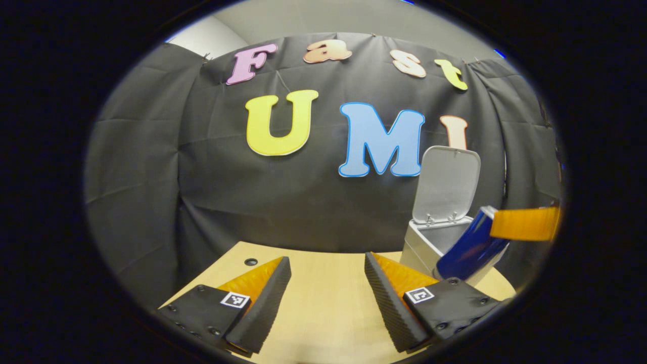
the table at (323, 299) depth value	38.5 centimetres
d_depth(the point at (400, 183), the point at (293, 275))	11.1 centimetres
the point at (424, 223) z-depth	34.5 centimetres
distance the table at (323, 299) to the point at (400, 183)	56.8 centimetres
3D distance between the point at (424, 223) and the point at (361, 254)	41.0 centimetres
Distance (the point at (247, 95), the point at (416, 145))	83.2 centimetres
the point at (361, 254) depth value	66.5 centimetres
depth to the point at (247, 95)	61.1 centimetres
